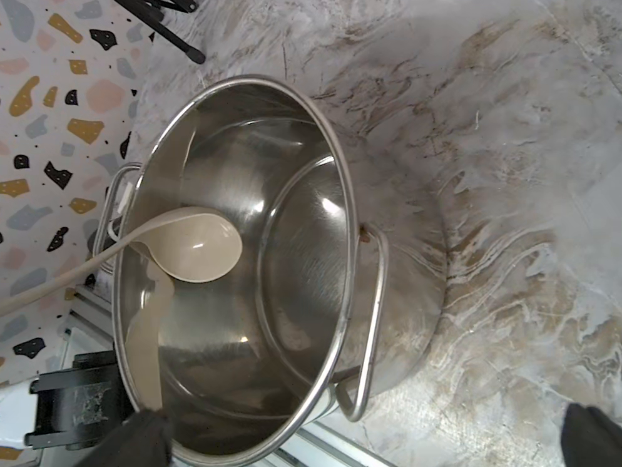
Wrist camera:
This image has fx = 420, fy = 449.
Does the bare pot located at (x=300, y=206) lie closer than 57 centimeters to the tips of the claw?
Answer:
yes
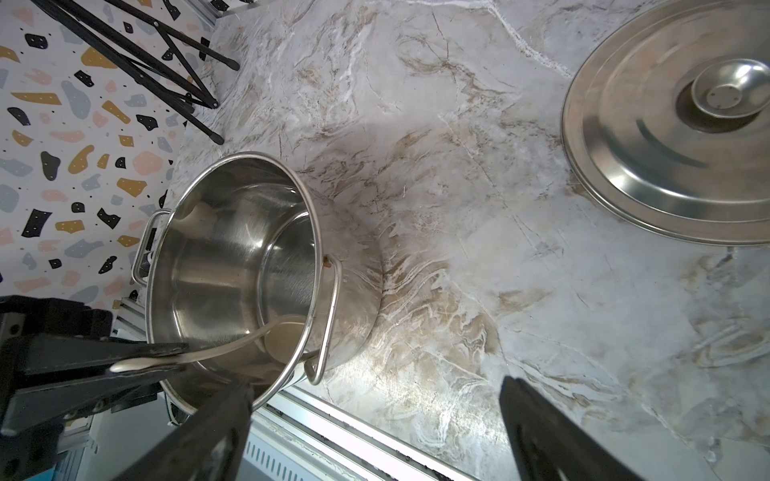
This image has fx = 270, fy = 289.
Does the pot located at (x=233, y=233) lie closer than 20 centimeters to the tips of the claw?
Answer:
no
